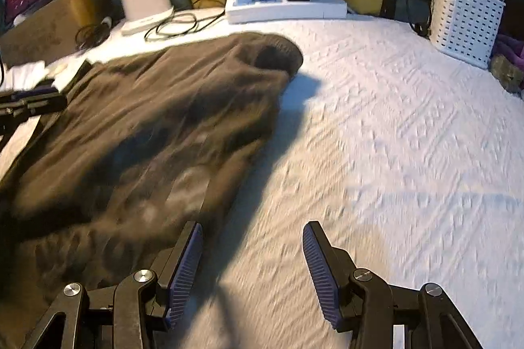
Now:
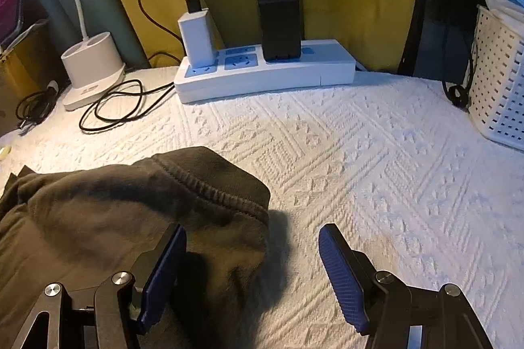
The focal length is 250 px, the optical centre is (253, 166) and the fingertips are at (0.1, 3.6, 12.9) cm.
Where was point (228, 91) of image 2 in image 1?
[262, 17]
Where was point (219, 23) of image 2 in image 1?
out of view
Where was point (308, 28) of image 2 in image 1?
out of view
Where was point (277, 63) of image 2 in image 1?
[295, 1]
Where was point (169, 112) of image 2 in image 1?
[221, 28]
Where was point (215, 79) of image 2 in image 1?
[254, 8]
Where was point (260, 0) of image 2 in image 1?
out of view
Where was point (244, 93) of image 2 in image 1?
[273, 19]
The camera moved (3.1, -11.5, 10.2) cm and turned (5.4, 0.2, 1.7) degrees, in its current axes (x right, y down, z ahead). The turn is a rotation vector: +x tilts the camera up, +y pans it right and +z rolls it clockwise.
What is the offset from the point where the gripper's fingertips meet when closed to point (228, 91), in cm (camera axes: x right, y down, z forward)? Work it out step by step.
Match in image 1: (262, 17)
Lens distortion: too large to triangulate
Depth by eye ≈ 23.8 cm
Right of the camera ≈ -2.4 cm
Down from the camera ≈ -7.4 cm
Offset = (right, down, depth) - fingertips = (-2.4, -7.4, 23.8) - (0.1, 3.6, 12.9) = (-2.5, -11.0, 10.9) cm
Would the fingertips close on that exact spot? no
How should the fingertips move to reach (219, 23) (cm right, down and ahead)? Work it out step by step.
Match in image 1: out of view, so can't triangulate
Depth by eye ≈ 25.2 cm
Right of the camera ≈ -3.9 cm
Down from the camera ≈ -16.5 cm
Offset = (right, down, depth) - fingertips = (-3.9, -16.5, 25.2) - (0.1, 3.6, 12.9) = (-4.0, -20.1, 12.3) cm
Would the fingertips close on that exact spot? no
